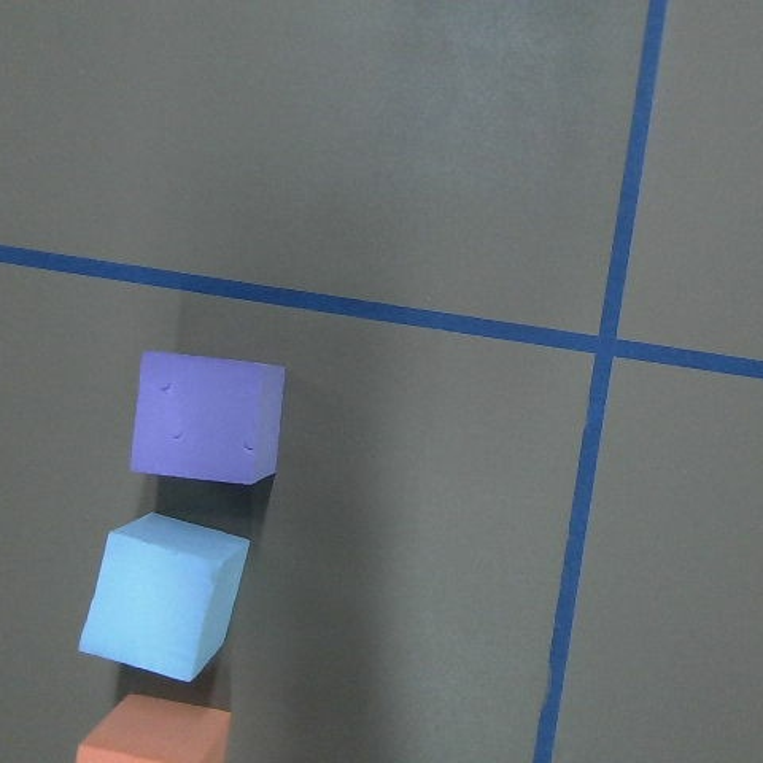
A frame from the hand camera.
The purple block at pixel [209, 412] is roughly 2.9 inches across.
